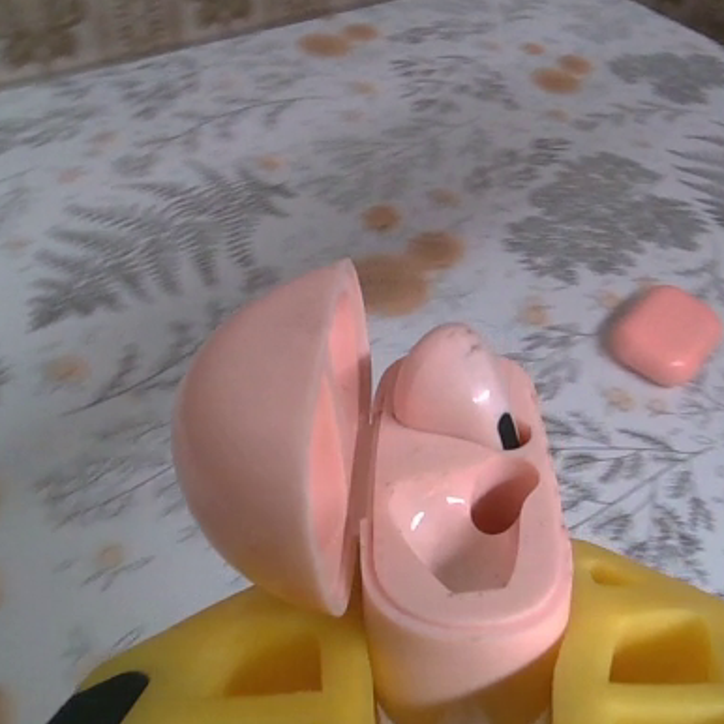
### Based on real dimensions, which is larger, the lid or the small pink rounded block at (668, 334)?
(1) the lid
(2) the small pink rounded block
2

### In terms of distance from the camera, is the small pink rounded block at (668, 334) closer or farther than the salmon-pink charging case at (310, 484)?
(1) closer
(2) farther
2

### Express, in the camera's frame, the shift needed to bring the salmon-pink charging case at (310, 484) to the location of the lid at (272, 409): left/right, up/down, forward/back.
0.004 meters left, 0.006 meters up, 0.004 meters forward

### Given that the small pink rounded block at (668, 334) won't move, must the lid go left or right to reach it?
(1) left
(2) right
2

### Does the width of the salmon-pink charging case at (310, 484) exceed 0.1 meters?
(1) No
(2) Yes
1

